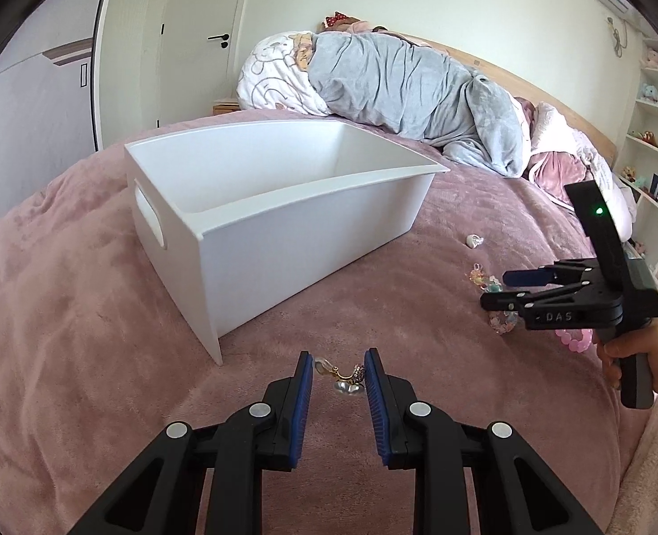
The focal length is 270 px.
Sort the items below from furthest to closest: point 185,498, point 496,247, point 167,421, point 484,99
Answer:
point 484,99 > point 496,247 > point 167,421 > point 185,498

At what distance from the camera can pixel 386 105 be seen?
829 millimetres

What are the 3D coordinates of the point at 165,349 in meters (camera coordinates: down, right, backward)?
(0.051, -0.107, -0.150)

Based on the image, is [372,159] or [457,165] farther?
[457,165]

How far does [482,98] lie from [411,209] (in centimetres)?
74.0

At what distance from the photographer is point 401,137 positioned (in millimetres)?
885

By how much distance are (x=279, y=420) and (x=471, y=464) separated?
0.060 meters

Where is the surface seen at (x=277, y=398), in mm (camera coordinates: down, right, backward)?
(44, -18, -84)

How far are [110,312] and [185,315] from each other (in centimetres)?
6.7

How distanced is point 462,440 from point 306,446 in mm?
91

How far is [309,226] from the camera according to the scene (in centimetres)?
16.6

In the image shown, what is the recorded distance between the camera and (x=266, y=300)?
0.604 feet

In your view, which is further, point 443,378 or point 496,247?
point 496,247

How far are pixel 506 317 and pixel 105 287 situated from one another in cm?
35.8

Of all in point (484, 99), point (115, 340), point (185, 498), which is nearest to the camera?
point (185, 498)

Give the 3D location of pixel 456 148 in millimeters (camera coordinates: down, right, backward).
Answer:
(-395, 407, -760)

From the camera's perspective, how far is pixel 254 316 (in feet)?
0.612

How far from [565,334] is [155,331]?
0.366 meters

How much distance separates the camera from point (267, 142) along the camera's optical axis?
0.946 ft

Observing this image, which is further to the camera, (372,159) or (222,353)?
(372,159)

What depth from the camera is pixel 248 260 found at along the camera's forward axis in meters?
0.142

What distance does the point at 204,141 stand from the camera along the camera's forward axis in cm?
23.0

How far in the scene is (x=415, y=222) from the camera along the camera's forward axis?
1.167 feet
